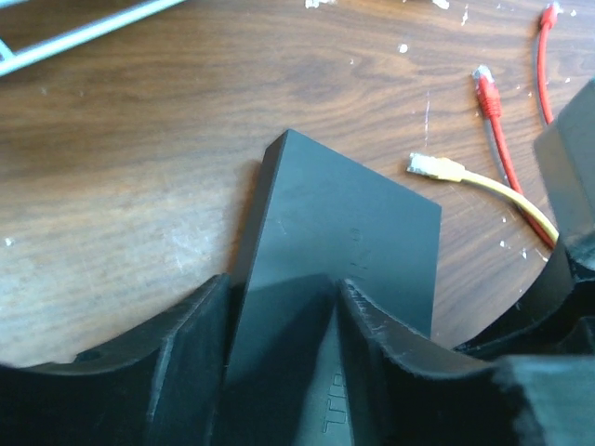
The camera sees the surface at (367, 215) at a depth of 17.6 cm.
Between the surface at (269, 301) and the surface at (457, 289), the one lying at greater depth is the surface at (457, 289).
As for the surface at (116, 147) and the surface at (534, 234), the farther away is the surface at (534, 234).
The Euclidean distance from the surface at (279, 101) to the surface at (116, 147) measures 8.8 cm.
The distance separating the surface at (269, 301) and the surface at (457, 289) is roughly 14.5 cm.
